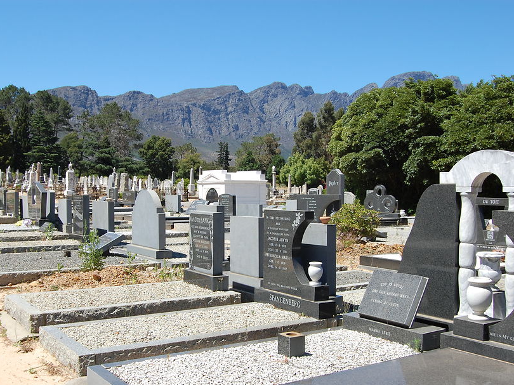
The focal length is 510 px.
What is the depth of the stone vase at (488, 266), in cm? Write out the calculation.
Edges: (494, 251), (494, 284)
Physical size ≈ 34.7 cm
Apparent size = 284 - 251 = 33 px
Depth = focal length · physical size / apparent size = 510 · 34.7 / 33 = 536.3 cm
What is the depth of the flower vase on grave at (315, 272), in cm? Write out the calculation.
Edges: (314, 261), (315, 285)
Physical size ≈ 31.5 cm
Apparent size = √((315 - 314)² + (285 - 261)²) = 24 px
Depth = focal length · physical size / apparent size = 510 · 31.5 / 24 = 669.4 cm
